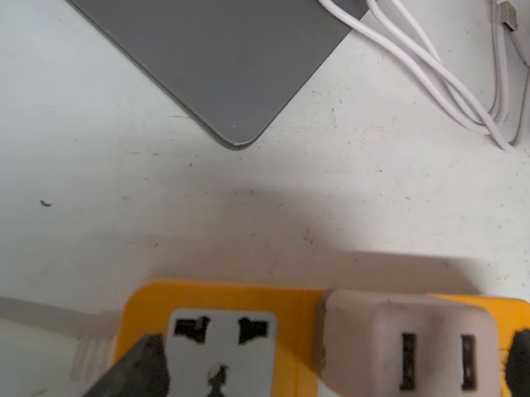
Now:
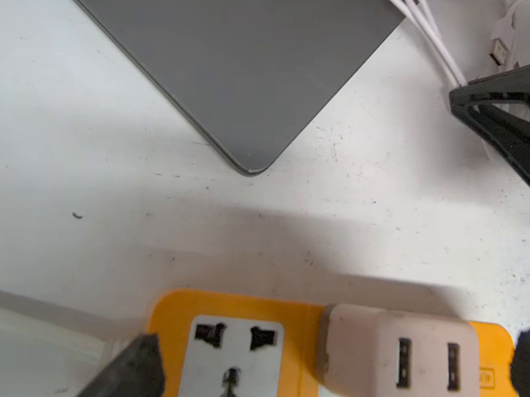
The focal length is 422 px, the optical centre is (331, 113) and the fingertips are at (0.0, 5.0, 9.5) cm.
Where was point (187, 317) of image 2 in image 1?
[166, 312]
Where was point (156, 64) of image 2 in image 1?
[123, 30]
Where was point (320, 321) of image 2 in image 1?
[316, 309]
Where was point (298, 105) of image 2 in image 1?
[288, 67]
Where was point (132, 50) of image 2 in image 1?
[94, 15]
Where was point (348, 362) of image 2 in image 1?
[345, 360]
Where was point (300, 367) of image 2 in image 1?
[296, 360]
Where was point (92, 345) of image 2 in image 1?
[65, 344]
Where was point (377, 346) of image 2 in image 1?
[376, 345]
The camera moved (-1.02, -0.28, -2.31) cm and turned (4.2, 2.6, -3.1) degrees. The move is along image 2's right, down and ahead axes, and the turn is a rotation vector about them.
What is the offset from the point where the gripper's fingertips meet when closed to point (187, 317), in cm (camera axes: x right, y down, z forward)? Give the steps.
Same point in image 1: (166, 312)
Lens distortion: small
Without the rotation = (166, 312) rotated by (-4.2, -2.6, 3.1) degrees = (125, 345)
Parallax in x = 125 - 187 = -62 px
Pixels from centre = 125 - 331 = -206 px
Depth = (focal length * move right - pixels from centre * move ahead) / parallax = (422 * (-1.02) - (-206) * (-2.31)) / (-62) = (-430.44 - 475.86) / (-62) = -906.3 / (-62) = 14.6 cm
Right of the camera ~ -5.0 cm
Down from the camera ~ 6.6 cm
Offset = (right, down, depth) - fingertips = (-5.0, 6.6, 14.6) - (0.0, 5.0, 9.5) = (-5.0, 1.6, 5.1) cm
Would the fingertips close on that exact spot? no
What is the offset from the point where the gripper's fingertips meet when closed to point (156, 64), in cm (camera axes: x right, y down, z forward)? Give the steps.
Same point in image 1: (123, 30)
Lens distortion: small
Without the rotation = (123, 30) rotated by (-4.2, -2.6, 3.1) degrees = (106, 48)
Parallax in x = 106 - 156 = -50 px
Pixels from centre = 106 - 331 = -225 px
Depth = (focal length * move right - pixels from centre * move ahead) / parallax = (422 * (-1.02) - (-225) * (-2.31)) / (-50) = (-430.44 - 519.75) / (-50) = -950.19 / (-50) = 19.0 cm
Right of the camera = (x - centre x) * depth / focal length = (156 - 331) * 19.0 / 422 = -7.9 cm
Down from the camera = (y - centre y) * depth / focal length = (64 - 113) * 19.0 / 422 = -2.2 cm
Offset = (right, down, depth) - fingertips = (-7.9, -2.2, 19.0) - (0.0, 5.0, 9.5) = (-7.9, -7.2, 9.5) cm
Would the fingertips close on that exact spot? no
